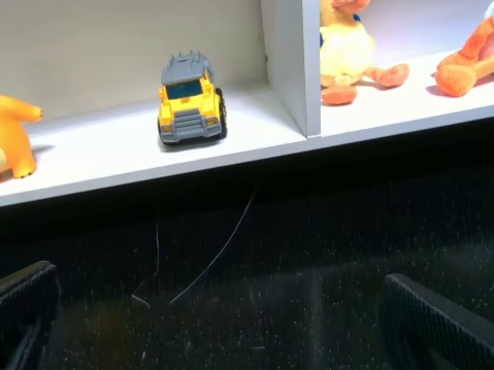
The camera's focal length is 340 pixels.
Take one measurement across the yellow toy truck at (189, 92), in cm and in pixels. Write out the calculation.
Actual size ≈ 8.6 cm
Edge pixels: (187, 53), (193, 141)
Size in pixels = sqrt((193 - 187)^2 + (141 - 53)^2) = 88 px
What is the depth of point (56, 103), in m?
0.462
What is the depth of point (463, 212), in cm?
30.2
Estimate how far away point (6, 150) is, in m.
0.318
